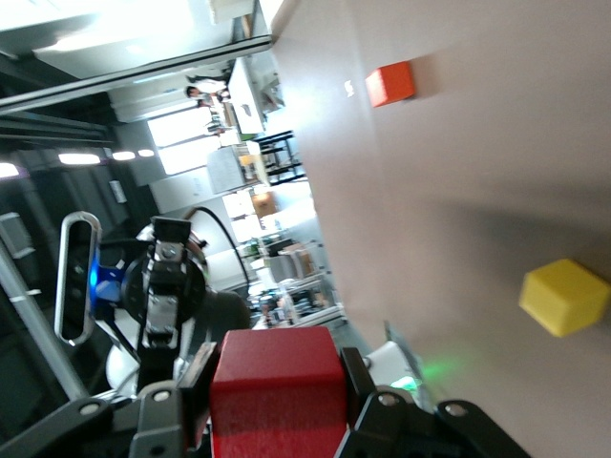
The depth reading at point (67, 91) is one hundred twenty-six centimetres.
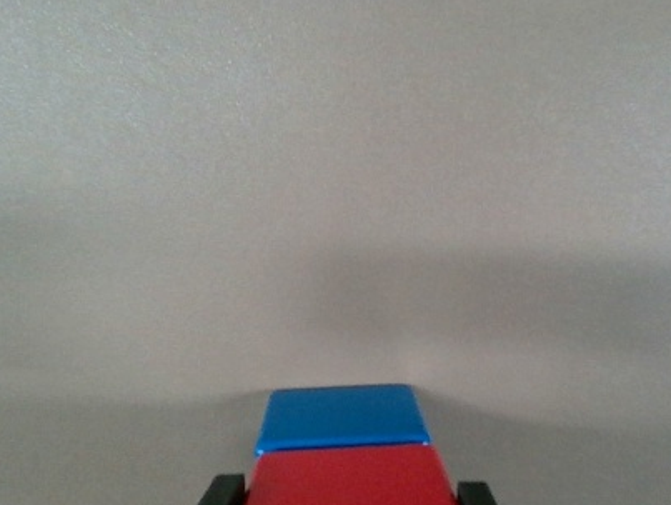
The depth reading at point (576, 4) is twenty-one centimetres.
